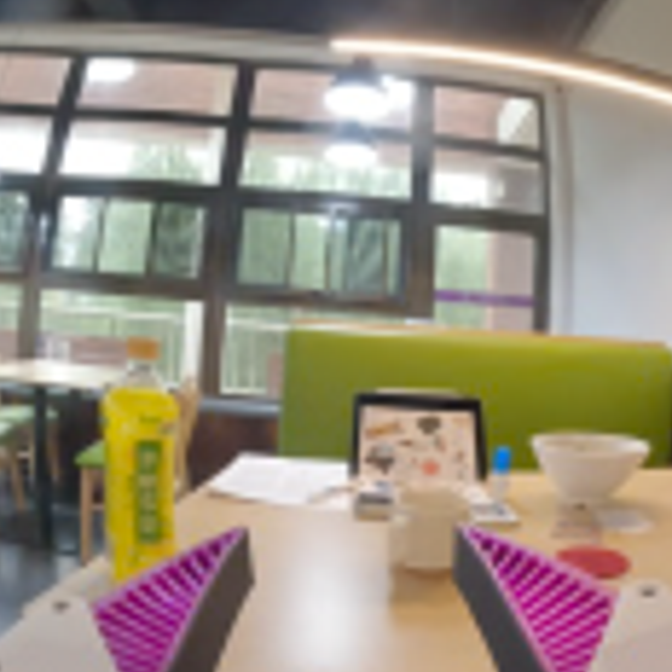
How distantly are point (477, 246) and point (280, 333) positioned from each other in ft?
5.183

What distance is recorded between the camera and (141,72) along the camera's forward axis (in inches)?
129.47

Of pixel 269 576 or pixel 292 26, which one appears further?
pixel 292 26

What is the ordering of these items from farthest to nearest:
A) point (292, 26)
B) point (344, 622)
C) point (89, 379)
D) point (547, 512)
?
point (292, 26) → point (89, 379) → point (547, 512) → point (344, 622)

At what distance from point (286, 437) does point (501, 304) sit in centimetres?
258.5

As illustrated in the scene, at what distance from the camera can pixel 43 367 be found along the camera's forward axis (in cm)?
228.2

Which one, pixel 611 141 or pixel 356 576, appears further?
pixel 611 141

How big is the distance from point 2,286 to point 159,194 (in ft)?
4.436

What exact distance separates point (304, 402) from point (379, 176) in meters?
2.513

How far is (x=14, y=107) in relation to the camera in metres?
2.933

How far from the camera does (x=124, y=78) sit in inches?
128.19

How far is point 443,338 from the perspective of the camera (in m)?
1.548

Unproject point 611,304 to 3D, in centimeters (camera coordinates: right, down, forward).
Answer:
(159.0, -18.5, 262.6)

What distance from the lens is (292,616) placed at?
0.395 meters

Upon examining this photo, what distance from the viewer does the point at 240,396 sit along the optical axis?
134.63 inches

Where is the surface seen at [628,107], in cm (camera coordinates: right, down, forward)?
(163.7, -130.1, 229.4)

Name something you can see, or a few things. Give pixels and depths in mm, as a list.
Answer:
- light wooden table (338,628): 377 mm
- small white cup (425,524): 477 mm
- white bowl (588,472): 683 mm

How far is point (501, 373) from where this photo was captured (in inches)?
60.32
